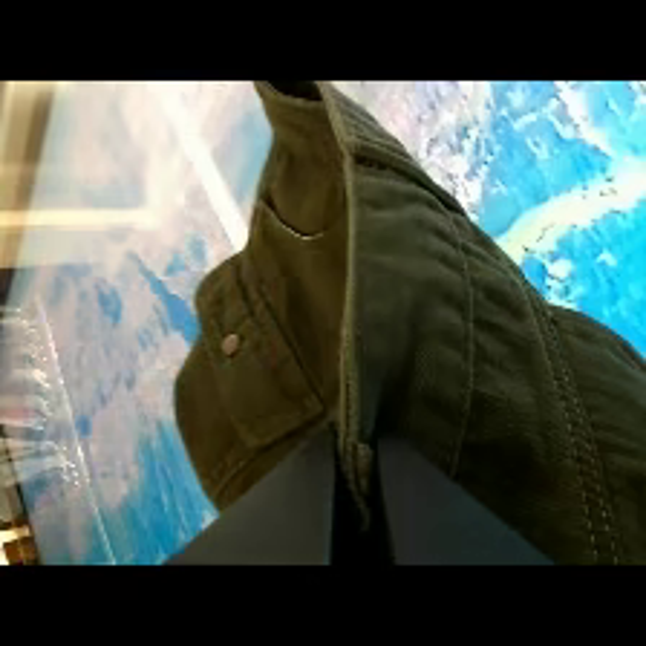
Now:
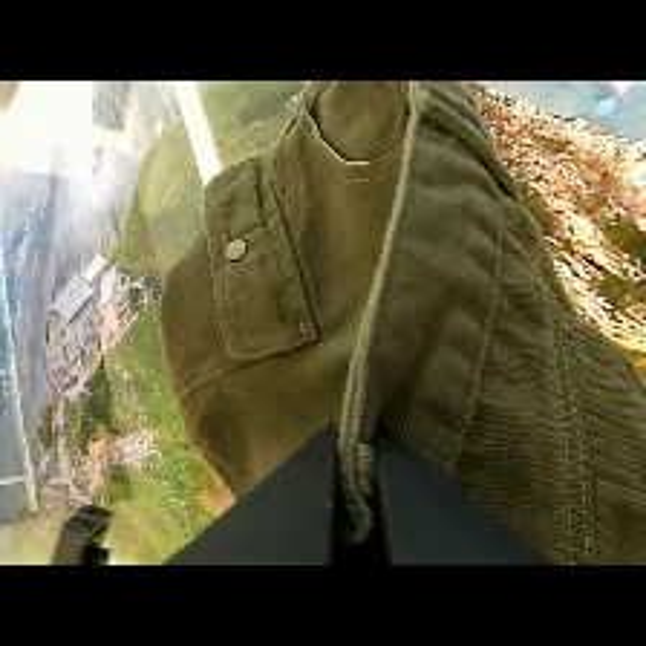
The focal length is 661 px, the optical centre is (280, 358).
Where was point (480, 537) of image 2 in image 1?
on the gripper
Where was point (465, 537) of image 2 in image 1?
on the gripper
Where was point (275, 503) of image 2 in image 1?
on the gripper
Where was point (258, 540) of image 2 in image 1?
on the gripper
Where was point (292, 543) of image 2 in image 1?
on the gripper
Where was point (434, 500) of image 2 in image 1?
on the gripper
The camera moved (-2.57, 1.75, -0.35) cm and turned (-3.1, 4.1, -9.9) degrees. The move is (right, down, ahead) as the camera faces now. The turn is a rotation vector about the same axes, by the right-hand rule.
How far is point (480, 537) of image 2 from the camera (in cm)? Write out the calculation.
Same point in image 1: it moves with the camera, so can't triangulate
Depth by eye ≈ 10.6 cm
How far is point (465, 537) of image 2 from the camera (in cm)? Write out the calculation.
Same point in image 1: it moves with the camera, so can't triangulate
Depth by eye ≈ 10.6 cm
